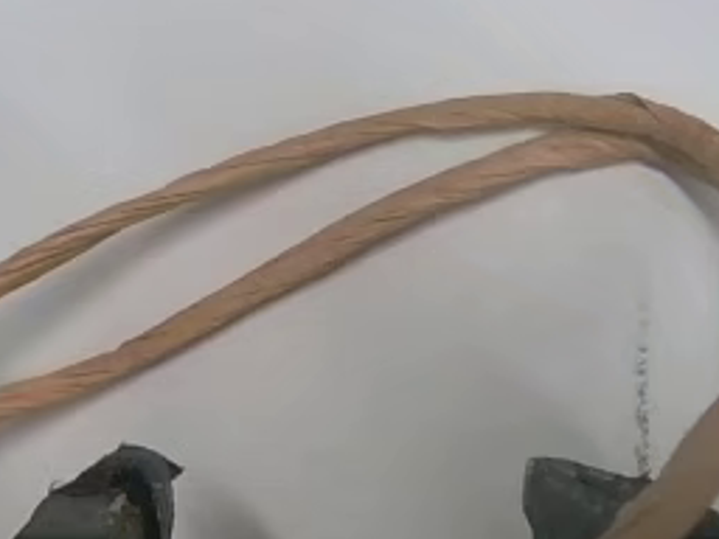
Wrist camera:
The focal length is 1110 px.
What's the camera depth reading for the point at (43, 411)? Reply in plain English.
Estimated at 13.2 cm.
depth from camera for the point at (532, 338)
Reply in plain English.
Maybe 12.0 cm.
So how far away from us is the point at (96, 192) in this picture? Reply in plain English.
Estimated at 14.3 cm.
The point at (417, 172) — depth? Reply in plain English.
Roughly 13.0 cm from the viewpoint.
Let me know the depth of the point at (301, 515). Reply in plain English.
Close to 12.0 cm.
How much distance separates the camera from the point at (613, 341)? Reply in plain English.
11.7 cm or so.
